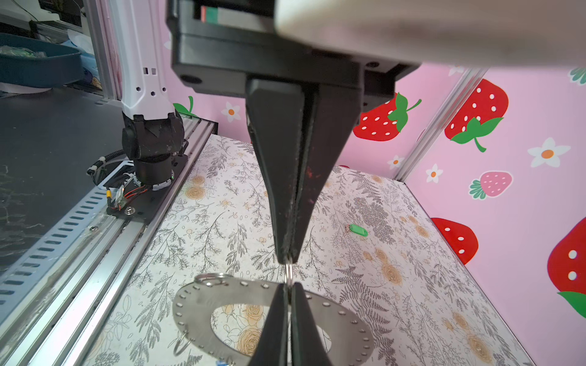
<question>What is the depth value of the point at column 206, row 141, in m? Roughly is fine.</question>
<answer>Approximately 0.60 meters</answer>
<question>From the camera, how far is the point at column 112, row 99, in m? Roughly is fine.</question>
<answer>Approximately 0.60 meters</answer>
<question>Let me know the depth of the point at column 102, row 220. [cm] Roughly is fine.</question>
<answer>Approximately 34 centimeters</answer>
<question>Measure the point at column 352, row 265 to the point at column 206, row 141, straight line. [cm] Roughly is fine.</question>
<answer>Approximately 50 centimeters</answer>
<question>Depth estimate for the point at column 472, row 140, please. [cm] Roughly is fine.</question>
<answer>Approximately 60 centimeters</answer>
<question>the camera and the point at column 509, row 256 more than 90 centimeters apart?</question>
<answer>No</answer>
